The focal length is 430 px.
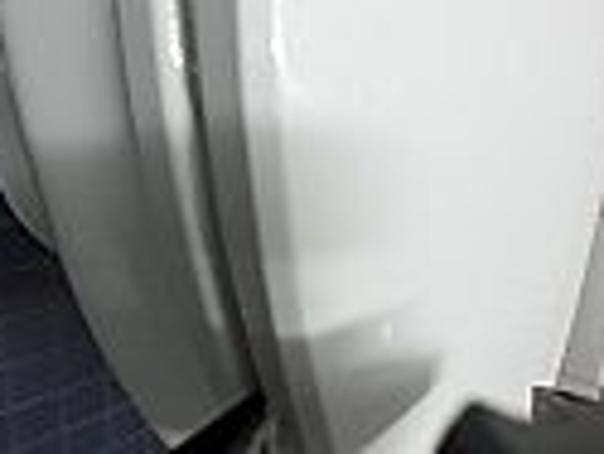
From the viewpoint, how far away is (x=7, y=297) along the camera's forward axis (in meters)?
0.478

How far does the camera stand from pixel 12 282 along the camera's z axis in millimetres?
480

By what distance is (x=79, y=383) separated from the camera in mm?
542

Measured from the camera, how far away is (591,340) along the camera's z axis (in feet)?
1.281

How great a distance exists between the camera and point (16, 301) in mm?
485

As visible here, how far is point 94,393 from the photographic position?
1.822 ft

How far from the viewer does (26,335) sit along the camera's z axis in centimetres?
49.6

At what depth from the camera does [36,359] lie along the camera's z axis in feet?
1.657
